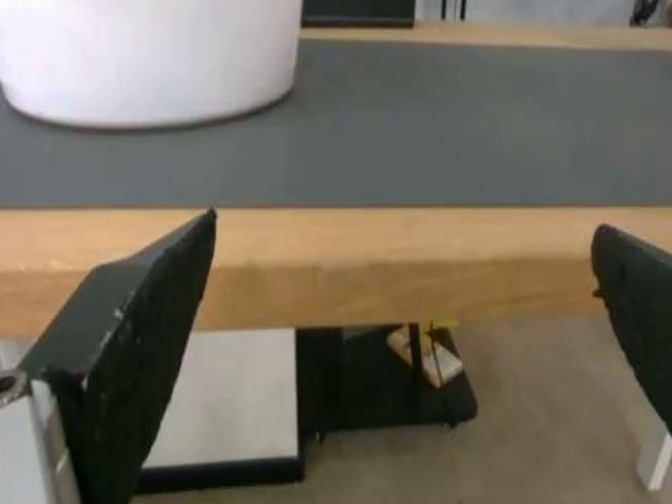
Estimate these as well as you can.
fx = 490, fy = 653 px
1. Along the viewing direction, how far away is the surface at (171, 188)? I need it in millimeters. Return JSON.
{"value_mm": 242}
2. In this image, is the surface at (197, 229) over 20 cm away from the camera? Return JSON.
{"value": false}
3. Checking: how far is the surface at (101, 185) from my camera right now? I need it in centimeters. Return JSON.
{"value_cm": 24.2}
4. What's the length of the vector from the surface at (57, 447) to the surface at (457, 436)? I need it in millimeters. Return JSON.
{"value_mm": 1225}
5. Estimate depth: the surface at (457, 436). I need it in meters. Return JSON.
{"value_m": 1.210}
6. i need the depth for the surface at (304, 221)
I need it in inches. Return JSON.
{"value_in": 8.7}
